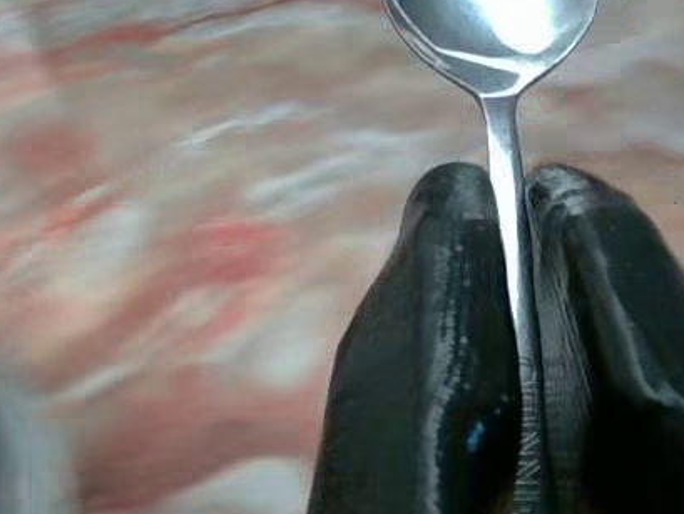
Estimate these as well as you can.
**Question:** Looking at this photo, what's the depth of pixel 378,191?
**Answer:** about 10.6 inches

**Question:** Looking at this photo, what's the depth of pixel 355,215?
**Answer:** about 10.1 inches

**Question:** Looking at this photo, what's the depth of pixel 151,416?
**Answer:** about 7.7 inches

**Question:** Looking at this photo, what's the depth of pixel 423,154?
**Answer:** about 11.3 inches

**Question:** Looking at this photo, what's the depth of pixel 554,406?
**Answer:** about 2.8 inches

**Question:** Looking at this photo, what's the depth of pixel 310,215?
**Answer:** about 10.3 inches

